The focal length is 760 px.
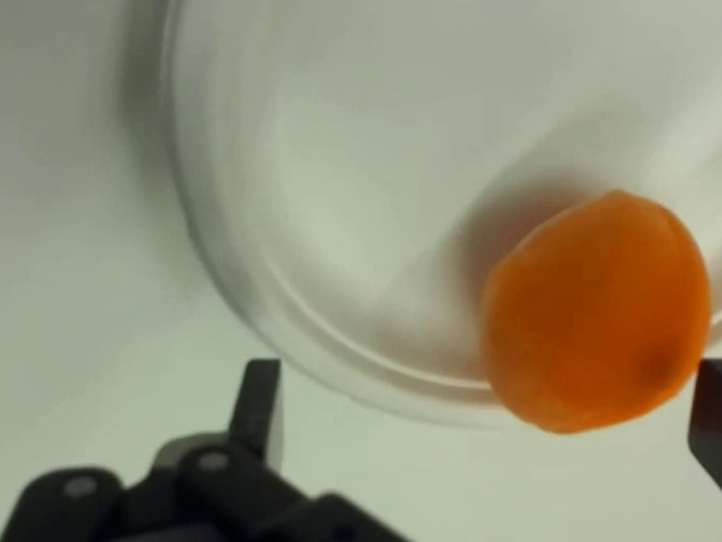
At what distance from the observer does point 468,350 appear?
0.207 metres

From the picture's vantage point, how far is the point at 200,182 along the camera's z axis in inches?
6.76

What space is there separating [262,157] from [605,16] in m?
0.081

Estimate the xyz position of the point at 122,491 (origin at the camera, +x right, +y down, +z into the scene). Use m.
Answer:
(-0.035, 0.032, 0.109)

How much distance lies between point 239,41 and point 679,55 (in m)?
0.099

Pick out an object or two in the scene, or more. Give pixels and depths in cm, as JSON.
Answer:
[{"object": "orange fruit", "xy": [599, 314], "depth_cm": 16.7}, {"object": "plate", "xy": [397, 123], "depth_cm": 17.4}]

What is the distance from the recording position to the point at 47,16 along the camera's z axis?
15.3cm

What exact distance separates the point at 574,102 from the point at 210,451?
0.382ft

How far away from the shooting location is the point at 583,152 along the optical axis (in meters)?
0.185

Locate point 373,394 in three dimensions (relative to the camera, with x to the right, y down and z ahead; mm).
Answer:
(3, 33, 203)

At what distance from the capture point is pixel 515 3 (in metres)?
0.164

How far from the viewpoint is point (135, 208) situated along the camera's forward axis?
0.584 ft

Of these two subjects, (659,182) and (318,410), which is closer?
(659,182)

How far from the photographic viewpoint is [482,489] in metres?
0.250

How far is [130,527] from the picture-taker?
0.108 meters

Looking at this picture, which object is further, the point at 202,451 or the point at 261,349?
the point at 261,349

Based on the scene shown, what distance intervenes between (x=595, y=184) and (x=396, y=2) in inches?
2.68

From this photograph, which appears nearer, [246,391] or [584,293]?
[246,391]
